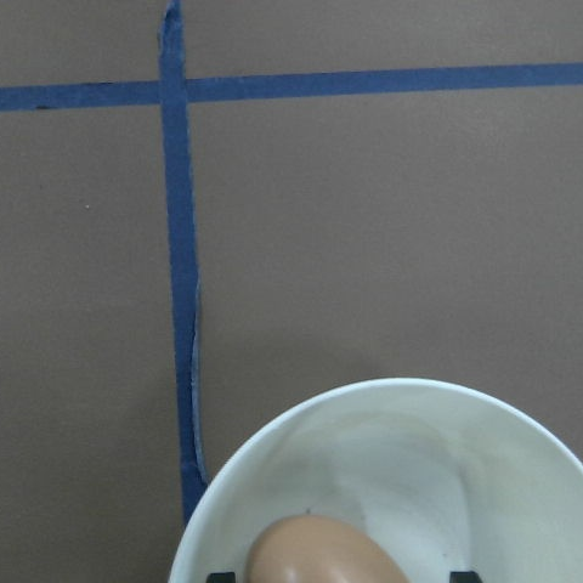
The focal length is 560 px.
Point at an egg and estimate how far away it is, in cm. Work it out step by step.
Position in the image: (320, 554)
Endpoints: (252, 548), (381, 548)
Apparent span = 381 - 252 = 129 px
Real span ≈ 4.0 cm
Depth = focal length × real span / apparent span = 560 × 4.0 / 129 = 17.4 cm
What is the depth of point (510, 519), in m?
0.175
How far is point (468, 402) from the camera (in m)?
0.159
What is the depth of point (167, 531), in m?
0.181
